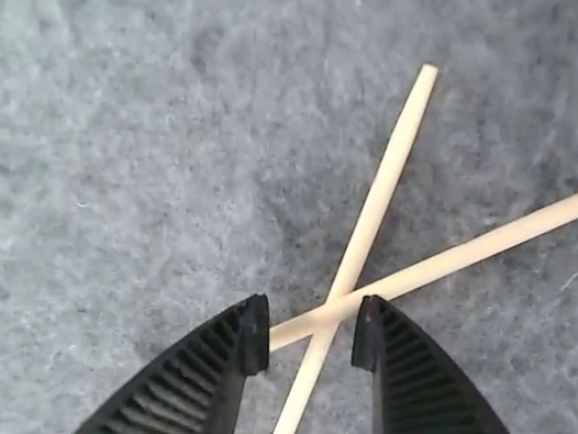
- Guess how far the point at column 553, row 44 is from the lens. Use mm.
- 119 millimetres.
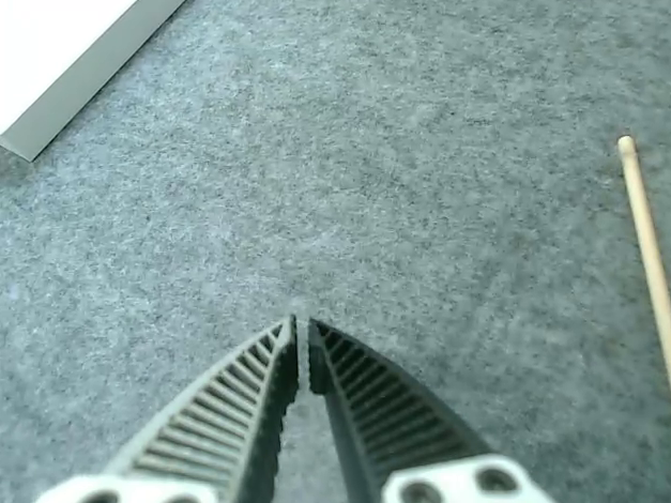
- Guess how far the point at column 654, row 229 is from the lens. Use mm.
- 185 millimetres.
